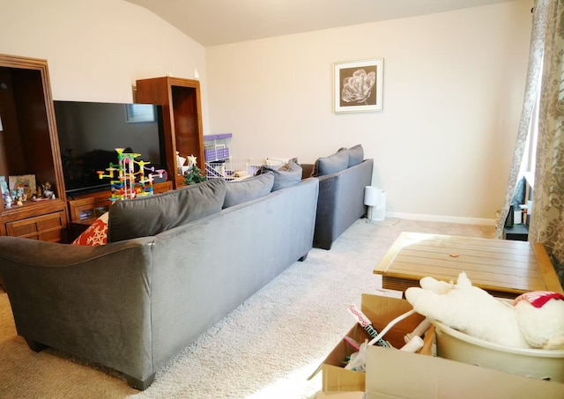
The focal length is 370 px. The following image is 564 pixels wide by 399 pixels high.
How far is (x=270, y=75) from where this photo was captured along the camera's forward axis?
525 centimetres

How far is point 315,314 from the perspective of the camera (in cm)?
244

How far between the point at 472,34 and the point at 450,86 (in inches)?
22.2

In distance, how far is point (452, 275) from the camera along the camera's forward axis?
1.43 metres

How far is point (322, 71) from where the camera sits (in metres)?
4.91

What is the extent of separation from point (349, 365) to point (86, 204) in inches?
129

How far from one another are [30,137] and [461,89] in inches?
174

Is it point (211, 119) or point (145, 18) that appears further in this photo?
point (211, 119)

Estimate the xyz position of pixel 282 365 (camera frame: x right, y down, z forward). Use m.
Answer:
(0.00, 0.86, 1.94)

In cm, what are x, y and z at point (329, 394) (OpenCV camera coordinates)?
(12, 50, 96)

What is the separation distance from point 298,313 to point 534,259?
1404 mm

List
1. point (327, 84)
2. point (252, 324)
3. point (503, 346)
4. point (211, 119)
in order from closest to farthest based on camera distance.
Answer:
point (503, 346) < point (252, 324) < point (327, 84) < point (211, 119)

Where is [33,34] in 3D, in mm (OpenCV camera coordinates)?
(-2337, -1552, 3523)

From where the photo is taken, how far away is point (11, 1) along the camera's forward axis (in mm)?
3312

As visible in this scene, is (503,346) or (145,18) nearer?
(503,346)

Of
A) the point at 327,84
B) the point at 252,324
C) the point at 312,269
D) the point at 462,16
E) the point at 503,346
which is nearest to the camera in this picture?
the point at 503,346

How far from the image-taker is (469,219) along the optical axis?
4.39 metres

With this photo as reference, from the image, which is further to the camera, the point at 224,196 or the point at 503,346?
the point at 224,196

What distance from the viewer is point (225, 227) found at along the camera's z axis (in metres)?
2.15

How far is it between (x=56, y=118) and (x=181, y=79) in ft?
5.23

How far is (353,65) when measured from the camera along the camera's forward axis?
15.4ft

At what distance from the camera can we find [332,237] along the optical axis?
11.9 feet

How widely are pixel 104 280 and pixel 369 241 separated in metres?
2.77
